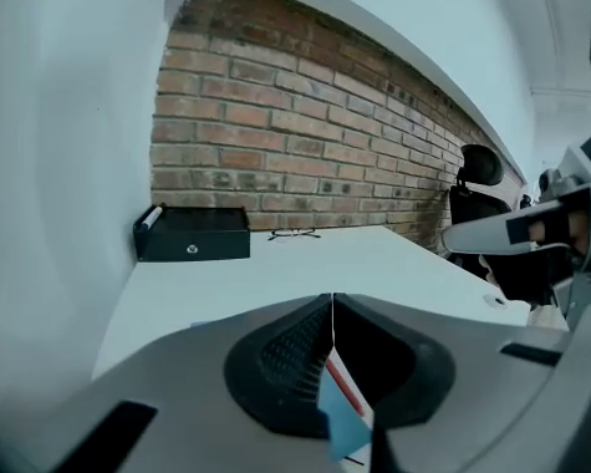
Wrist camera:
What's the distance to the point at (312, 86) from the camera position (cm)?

43.9

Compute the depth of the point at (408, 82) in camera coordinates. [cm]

51.6

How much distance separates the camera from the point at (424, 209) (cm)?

85.7

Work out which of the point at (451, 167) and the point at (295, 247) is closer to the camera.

point at (295, 247)

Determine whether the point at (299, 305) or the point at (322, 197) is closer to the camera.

point at (299, 305)

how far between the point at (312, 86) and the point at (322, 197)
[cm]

35.0

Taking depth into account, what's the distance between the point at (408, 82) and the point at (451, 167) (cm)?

60.2

